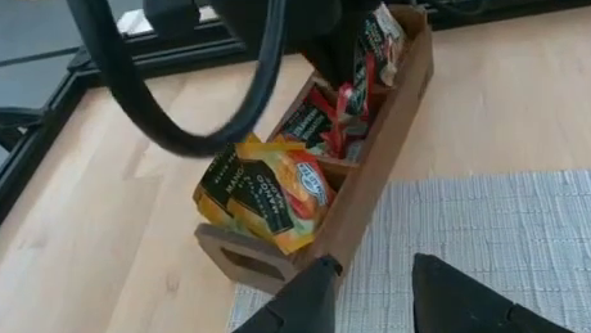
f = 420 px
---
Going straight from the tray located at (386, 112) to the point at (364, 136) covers 2 centimeters.
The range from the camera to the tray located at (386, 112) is 28 centimeters.
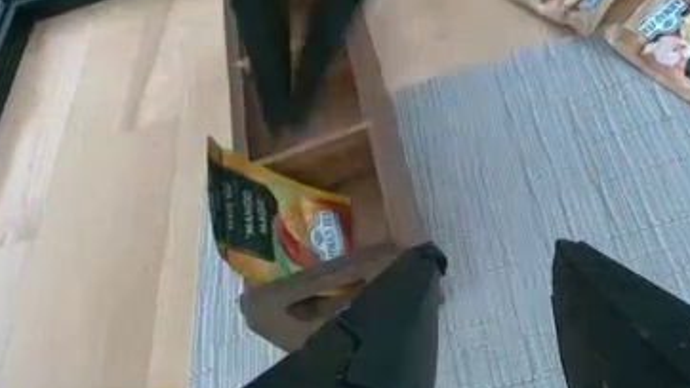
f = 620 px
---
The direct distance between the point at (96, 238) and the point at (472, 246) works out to 23 centimeters.
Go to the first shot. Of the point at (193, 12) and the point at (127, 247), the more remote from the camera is the point at (127, 247).
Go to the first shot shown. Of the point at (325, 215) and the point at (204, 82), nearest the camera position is the point at (325, 215).
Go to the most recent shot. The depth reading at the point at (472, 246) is 30 centimeters.
